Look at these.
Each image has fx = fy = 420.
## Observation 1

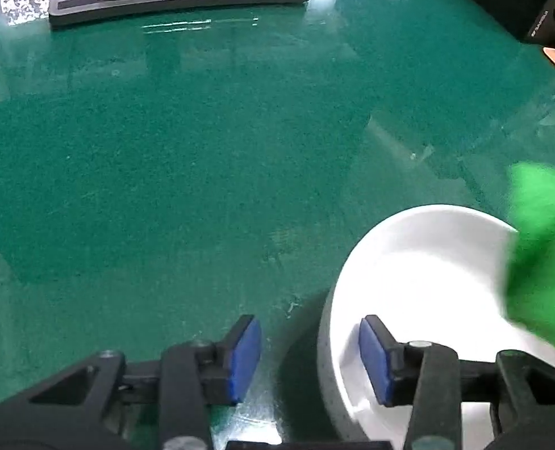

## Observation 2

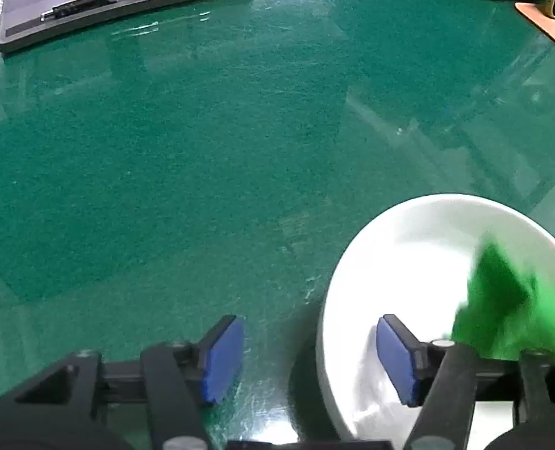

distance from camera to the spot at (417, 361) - 9.9 cm
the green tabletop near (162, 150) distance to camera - 21.7 cm
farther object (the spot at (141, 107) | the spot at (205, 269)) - The spot at (141, 107)
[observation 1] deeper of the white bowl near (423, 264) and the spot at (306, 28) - The spot at (306, 28)
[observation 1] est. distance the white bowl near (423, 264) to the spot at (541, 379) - 9.1 cm
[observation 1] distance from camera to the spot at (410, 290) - 16.1 cm
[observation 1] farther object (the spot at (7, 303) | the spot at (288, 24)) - The spot at (288, 24)
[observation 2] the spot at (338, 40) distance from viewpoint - 28.9 cm
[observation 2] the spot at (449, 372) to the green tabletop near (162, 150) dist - 18.2 cm
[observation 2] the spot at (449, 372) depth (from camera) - 8.2 cm
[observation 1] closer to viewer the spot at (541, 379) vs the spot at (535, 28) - The spot at (541, 379)
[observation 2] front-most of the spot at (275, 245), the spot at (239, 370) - The spot at (239, 370)
